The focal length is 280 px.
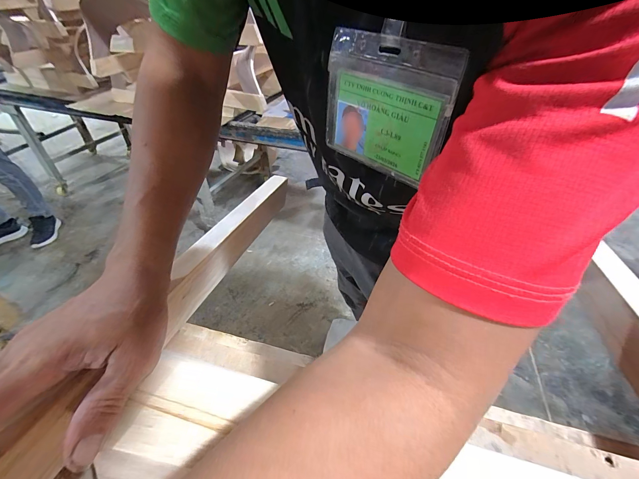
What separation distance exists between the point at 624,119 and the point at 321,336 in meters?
1.205

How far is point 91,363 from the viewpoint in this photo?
0.658ft

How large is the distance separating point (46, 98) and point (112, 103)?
0.652m

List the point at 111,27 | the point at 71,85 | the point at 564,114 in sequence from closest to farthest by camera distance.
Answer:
the point at 564,114 → the point at 111,27 → the point at 71,85

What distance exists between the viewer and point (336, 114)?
22.3 centimetres

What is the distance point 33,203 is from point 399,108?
235.9 cm

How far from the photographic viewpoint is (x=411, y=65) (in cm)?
16.3

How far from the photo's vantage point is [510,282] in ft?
0.370

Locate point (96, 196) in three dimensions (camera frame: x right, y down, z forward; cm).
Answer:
(-175.4, -33.7, 221.4)

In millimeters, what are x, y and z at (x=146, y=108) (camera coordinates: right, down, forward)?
(-176, -134, 286)

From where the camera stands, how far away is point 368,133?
0.206 meters

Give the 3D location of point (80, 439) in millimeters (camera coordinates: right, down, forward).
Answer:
(-150, 126, 177)

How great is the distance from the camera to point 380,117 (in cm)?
19.4

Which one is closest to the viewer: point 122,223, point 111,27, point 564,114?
point 564,114

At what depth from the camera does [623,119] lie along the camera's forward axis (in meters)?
0.103

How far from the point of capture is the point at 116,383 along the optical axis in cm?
19.8

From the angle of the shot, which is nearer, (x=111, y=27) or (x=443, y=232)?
(x=443, y=232)

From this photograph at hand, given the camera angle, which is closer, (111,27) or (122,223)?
(122,223)

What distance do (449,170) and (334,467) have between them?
134mm

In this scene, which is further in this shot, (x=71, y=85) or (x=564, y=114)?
(x=71, y=85)

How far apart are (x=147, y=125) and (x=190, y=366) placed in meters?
0.234

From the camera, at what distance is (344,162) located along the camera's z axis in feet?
0.956

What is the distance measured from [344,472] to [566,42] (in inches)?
7.28
